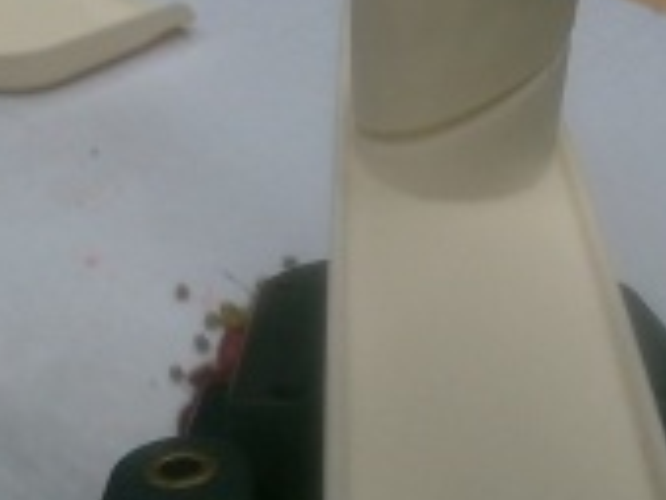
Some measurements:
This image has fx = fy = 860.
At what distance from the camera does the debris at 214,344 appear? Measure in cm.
26
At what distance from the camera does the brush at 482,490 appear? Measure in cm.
7
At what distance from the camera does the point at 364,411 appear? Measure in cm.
8
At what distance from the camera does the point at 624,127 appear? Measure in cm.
36
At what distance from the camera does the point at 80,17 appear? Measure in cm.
42
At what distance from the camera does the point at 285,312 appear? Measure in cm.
10
